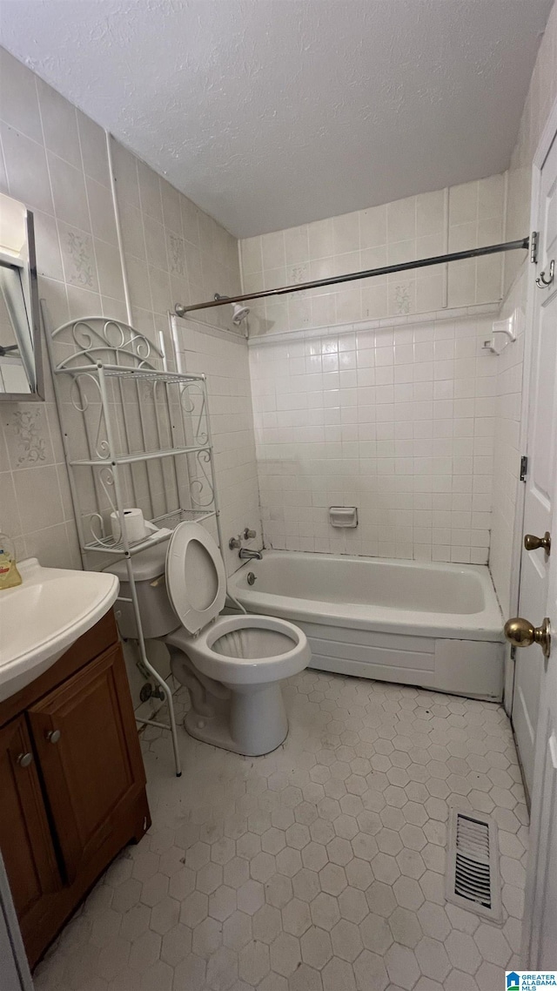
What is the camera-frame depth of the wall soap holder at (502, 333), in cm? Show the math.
Opposite edges: (515, 311), (495, 355)
Real span parallel to the image plane: about 19.9 cm
Apparent span = sqrt((515 - 495)^2 + (355 - 311)^2) = 48 px
Focal length: about 410 px
Distance from the camera = focal length * real span / apparent span = 410 * 19.9 / 48 = 170.0 cm
